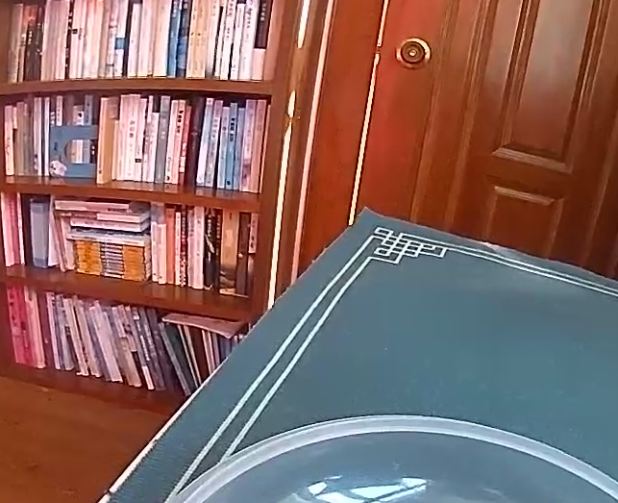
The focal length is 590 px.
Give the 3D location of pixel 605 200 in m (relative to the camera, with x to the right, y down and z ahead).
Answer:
(0.666, -0.150, 1.246)

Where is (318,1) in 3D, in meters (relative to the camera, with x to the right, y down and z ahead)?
(0.006, -0.553, 1.215)

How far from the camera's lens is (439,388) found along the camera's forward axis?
1.109 ft

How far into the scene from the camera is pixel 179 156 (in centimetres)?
131.9

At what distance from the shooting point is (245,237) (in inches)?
52.60

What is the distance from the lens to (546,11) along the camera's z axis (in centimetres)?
116.3

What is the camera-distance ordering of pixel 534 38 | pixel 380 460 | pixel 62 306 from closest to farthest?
pixel 380 460, pixel 534 38, pixel 62 306

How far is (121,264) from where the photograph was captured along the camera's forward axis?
142.1 cm

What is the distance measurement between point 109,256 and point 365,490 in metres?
1.30

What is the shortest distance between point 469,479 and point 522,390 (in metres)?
0.13

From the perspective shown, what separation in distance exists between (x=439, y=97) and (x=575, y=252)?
1.551 ft

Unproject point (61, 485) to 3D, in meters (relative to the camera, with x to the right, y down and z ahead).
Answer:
(-0.569, 0.483, 1.171)

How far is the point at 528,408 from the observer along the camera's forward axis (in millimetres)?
325

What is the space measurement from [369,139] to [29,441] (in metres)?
1.08

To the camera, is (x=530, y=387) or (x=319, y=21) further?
(x=319, y=21)

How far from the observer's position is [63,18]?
4.216 ft

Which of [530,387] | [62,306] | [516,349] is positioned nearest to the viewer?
[530,387]

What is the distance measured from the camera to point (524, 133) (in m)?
1.25

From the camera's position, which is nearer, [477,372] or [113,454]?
[477,372]

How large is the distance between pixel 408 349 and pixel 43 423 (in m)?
1.30

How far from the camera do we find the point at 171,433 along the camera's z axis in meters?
0.28

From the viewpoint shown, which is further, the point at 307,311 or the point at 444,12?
the point at 444,12

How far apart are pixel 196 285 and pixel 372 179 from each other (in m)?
0.47
